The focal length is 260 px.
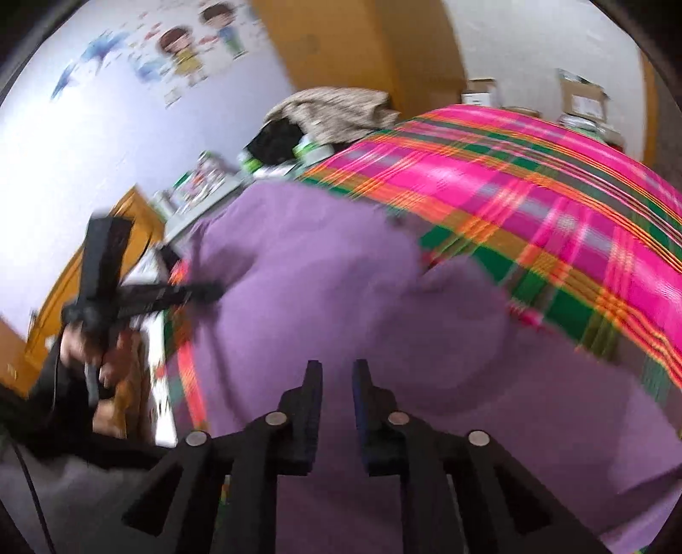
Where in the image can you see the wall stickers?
[183,47]

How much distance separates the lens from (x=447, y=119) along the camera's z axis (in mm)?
380

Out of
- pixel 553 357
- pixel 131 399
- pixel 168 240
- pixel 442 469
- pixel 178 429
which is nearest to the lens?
pixel 442 469

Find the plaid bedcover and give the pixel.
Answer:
(554, 205)

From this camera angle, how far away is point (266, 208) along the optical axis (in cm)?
32.4

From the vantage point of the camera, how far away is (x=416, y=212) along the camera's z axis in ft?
0.786

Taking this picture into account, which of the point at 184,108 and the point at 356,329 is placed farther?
the point at 184,108

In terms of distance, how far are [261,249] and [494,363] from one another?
0.820ft

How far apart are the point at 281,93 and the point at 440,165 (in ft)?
4.875

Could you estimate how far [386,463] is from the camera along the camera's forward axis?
0.063 m

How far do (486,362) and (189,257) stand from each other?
379 mm

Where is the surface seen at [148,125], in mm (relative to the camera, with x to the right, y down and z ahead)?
(-1004, -916, 866)

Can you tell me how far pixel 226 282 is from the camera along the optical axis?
0.271 metres

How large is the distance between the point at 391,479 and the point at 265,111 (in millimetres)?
1698

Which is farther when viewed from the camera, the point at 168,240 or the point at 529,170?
the point at 168,240

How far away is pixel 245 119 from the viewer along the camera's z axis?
1183 millimetres

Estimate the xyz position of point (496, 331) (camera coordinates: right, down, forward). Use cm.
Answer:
(9.9, 2.1, 14.1)

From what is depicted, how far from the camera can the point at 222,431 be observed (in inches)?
6.39

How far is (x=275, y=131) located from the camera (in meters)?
0.795
